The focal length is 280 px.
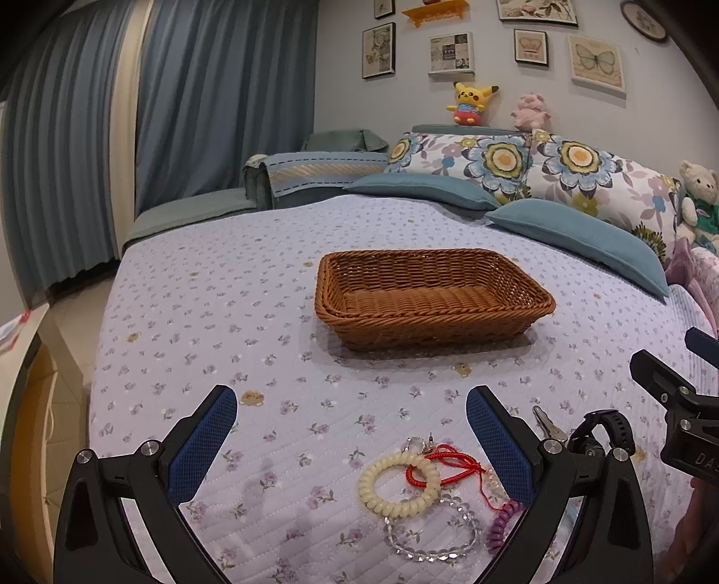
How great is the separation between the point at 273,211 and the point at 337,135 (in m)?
1.23

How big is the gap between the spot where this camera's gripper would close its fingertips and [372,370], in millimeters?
152

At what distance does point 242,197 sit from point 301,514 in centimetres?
157.6

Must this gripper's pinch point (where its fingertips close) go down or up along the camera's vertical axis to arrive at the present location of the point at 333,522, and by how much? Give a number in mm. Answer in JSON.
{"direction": "down", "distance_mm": 104}

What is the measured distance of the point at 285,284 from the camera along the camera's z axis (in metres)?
0.45

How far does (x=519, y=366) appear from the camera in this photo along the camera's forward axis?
27.4 centimetres

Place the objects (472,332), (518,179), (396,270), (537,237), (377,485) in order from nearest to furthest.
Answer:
(377,485) → (472,332) → (396,270) → (537,237) → (518,179)

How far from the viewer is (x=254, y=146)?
1.91 m

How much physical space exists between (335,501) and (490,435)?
0.414 feet

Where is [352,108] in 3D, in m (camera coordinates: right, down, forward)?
(-0.009, -1.515, 1.716)

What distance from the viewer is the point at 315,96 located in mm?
1957

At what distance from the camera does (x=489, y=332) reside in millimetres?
296

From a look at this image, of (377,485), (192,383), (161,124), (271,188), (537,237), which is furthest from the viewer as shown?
(161,124)

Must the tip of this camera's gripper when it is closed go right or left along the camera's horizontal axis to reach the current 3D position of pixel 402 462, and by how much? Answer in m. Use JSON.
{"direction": "right", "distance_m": 0.036}

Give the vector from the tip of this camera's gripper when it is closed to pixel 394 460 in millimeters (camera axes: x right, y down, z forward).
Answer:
(31, 79, 53)

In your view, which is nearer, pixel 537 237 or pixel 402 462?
pixel 402 462

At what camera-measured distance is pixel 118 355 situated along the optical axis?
0.26 m

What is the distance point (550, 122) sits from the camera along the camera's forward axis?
0.80 metres

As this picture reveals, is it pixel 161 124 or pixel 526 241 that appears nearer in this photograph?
pixel 526 241

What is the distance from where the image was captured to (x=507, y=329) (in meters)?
0.29

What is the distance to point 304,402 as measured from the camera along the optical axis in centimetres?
23.5

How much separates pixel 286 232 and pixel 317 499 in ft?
2.18

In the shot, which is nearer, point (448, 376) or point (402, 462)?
point (402, 462)

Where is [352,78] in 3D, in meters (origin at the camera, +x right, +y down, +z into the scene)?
(-0.009, -1.760, 1.592)

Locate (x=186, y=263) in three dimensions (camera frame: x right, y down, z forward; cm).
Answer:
(-36.4, -9.7, 52.1)

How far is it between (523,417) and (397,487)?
0.461 ft

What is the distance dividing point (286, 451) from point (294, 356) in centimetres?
11.9
